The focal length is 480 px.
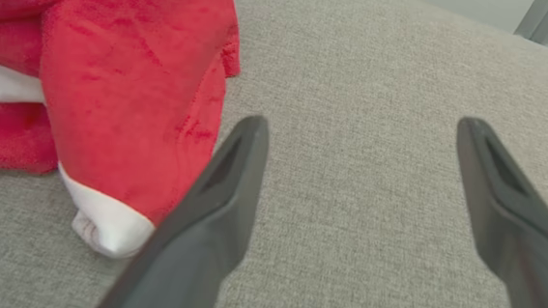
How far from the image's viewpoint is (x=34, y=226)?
19.3 centimetres

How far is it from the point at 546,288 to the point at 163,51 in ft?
0.585

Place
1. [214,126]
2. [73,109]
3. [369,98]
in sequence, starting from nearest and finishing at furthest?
[73,109] < [214,126] < [369,98]

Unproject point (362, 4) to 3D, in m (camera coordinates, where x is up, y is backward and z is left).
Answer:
(0.124, -0.374, -0.073)

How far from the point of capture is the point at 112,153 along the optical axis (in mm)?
173

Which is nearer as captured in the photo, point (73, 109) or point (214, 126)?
point (73, 109)

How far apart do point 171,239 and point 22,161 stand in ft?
0.481

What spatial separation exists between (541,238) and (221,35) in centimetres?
20.1

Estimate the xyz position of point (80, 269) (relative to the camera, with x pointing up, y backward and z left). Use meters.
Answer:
(-0.041, -0.186, 0.068)

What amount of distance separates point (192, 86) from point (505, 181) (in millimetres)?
168

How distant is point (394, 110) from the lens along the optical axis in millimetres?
276

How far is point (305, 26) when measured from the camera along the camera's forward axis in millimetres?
321

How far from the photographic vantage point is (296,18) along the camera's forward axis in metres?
0.326

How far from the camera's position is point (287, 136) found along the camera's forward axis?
0.245 meters

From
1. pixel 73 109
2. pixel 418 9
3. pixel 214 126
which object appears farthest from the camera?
pixel 418 9

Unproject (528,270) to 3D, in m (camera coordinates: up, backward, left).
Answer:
(-0.018, -0.068, -0.038)

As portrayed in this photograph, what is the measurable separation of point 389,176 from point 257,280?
89mm

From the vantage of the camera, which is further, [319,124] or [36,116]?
[319,124]

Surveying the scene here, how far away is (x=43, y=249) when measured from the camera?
0.188m

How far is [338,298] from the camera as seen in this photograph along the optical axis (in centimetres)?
19.4

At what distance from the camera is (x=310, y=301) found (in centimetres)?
19.2

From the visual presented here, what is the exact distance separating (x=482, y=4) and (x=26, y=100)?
68.6 centimetres

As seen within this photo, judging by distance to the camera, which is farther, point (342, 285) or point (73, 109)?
point (342, 285)
